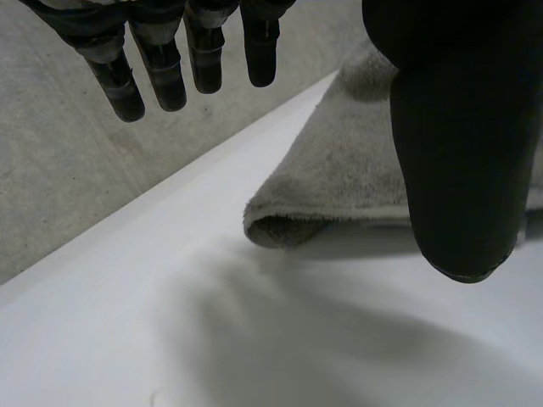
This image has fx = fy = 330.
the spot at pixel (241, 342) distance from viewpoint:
9.4 inches
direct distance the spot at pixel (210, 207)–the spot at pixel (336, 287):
10.5 inches
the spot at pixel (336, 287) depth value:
9.8 inches
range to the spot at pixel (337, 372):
7.6 inches
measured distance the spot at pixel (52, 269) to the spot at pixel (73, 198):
5.4 inches
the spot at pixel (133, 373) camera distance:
10.1 inches
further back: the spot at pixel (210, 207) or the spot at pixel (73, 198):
The spot at pixel (73, 198)
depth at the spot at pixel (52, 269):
19.5 inches
